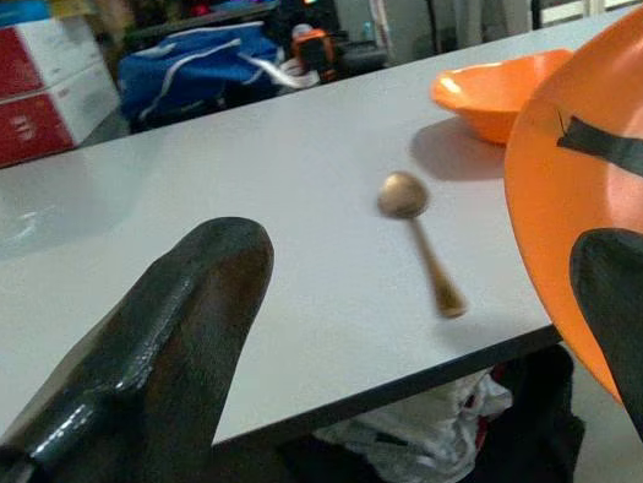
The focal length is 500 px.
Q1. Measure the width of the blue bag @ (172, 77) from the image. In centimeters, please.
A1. 14 cm

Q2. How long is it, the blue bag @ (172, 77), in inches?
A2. 12 in

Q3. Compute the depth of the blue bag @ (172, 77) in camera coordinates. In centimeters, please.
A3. 86 cm

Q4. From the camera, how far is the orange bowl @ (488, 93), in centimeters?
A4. 55 cm

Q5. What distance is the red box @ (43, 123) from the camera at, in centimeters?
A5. 82 cm

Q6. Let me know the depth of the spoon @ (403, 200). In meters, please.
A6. 0.41 m

